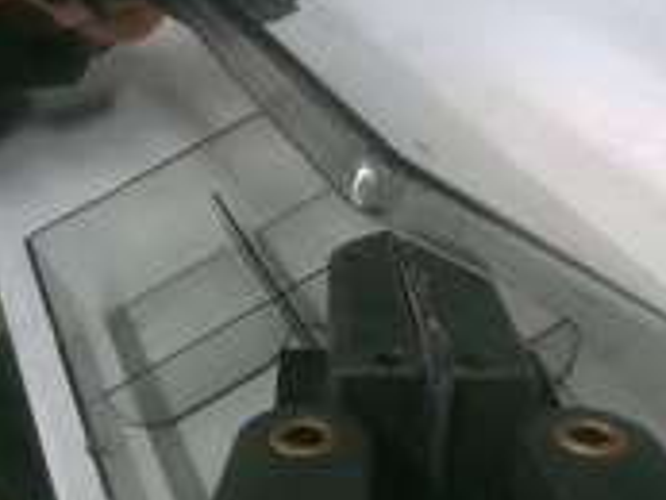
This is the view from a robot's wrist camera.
What's the depth to the spot at column 59, row 151? (in cm) Format: JSON Answer: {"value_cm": 38.2}
Tell me whether the spot at column 425, row 159 is closer to the camera than the spot at column 36, row 132. Format: JSON Answer: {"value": true}
Depth order question: does the spot at column 440, row 328 come after the spot at column 656, row 51 going away from the camera? Format: JSON Answer: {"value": false}
Is the separation between the spot at column 1, row 163 and the camera under 70 centimeters? Format: JSON Answer: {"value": true}
What's the z-distance of the spot at column 333, row 405 from the camera? (in cm) Format: JSON Answer: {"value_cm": 7.9}
